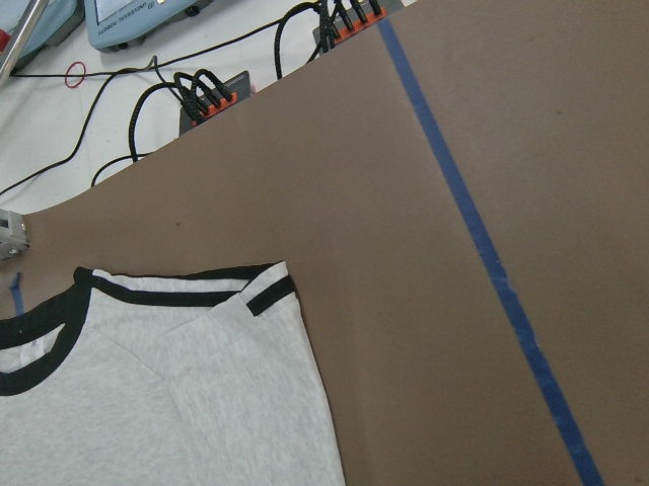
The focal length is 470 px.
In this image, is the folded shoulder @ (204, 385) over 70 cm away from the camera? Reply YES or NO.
NO
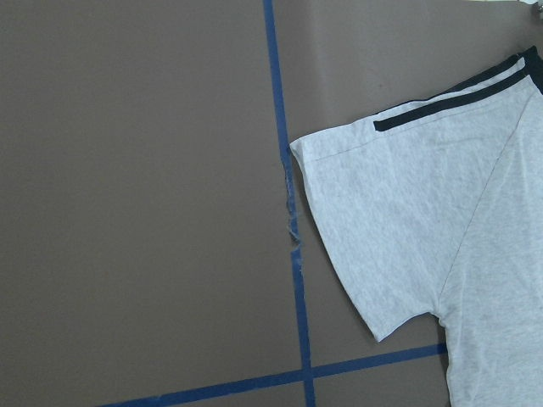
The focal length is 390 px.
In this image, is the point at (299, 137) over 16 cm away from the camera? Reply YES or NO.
YES
